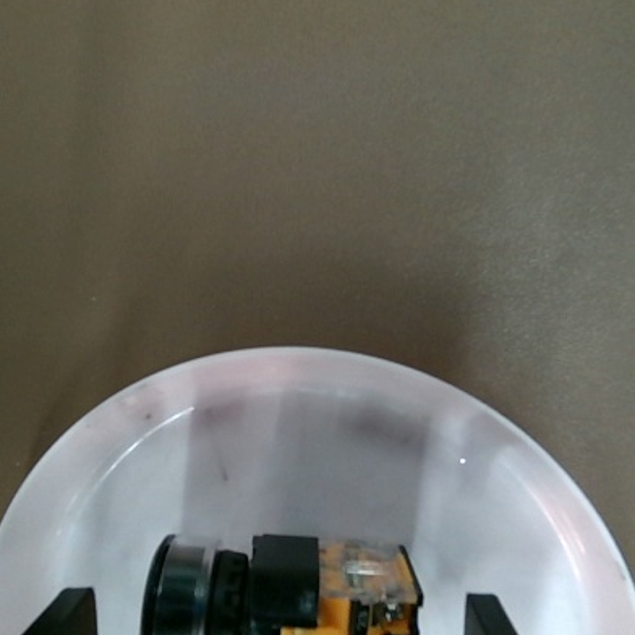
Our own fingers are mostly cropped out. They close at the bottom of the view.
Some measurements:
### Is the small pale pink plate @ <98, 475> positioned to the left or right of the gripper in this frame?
left

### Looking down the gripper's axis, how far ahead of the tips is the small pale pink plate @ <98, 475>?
about 2.1 cm

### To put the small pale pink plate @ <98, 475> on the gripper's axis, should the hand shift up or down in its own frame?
up

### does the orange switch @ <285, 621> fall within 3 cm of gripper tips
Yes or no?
yes

